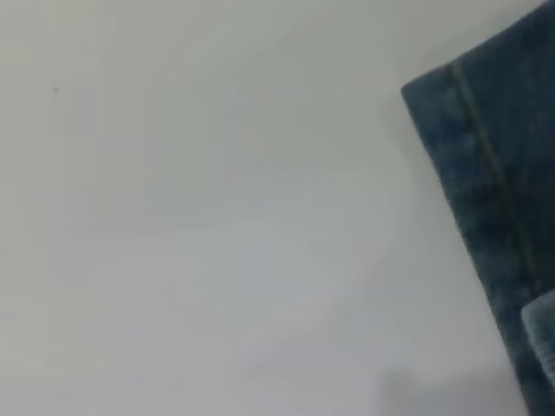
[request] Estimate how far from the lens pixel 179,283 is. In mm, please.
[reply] 312 mm
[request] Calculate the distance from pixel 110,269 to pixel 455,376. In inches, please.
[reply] 4.7 in
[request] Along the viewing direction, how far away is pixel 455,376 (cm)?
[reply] 27.8 cm
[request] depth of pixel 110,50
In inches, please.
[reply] 12.9 in
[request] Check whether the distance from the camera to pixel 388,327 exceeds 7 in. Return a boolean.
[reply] True
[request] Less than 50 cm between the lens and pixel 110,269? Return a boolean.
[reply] True
